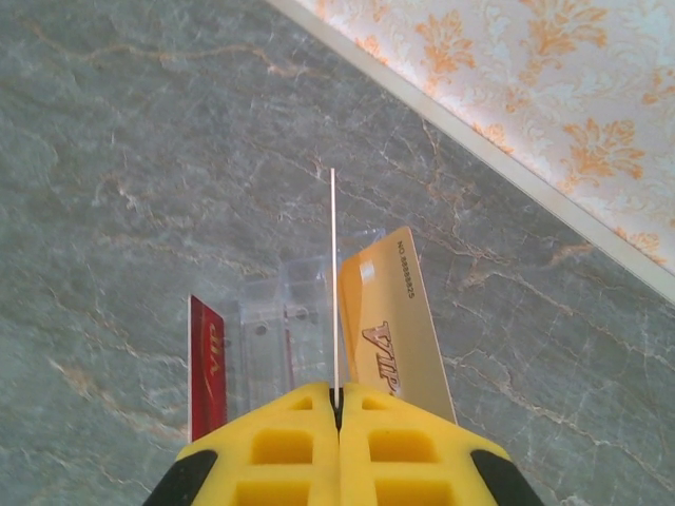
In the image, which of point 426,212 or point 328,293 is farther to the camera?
point 426,212

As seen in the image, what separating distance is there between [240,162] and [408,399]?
22.7 centimetres

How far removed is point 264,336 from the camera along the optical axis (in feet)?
0.855

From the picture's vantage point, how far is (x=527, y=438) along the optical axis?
243 millimetres

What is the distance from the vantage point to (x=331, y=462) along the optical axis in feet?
0.200

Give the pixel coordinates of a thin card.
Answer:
[333, 285]

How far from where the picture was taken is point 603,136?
0.921ft

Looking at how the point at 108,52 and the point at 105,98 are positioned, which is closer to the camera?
the point at 105,98

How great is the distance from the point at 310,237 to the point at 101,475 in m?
0.185

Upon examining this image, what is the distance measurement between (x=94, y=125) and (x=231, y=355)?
22.0 cm

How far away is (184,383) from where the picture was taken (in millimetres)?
247

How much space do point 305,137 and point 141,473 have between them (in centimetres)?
25.1

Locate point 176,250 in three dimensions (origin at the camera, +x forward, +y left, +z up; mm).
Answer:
(283, 114, -1)

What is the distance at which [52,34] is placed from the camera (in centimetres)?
36.5

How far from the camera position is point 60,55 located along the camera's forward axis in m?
0.355

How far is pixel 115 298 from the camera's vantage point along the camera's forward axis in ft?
0.875

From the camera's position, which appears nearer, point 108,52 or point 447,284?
point 447,284

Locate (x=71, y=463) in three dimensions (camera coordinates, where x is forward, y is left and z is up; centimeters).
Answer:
(22.7, 15.0, -11.9)
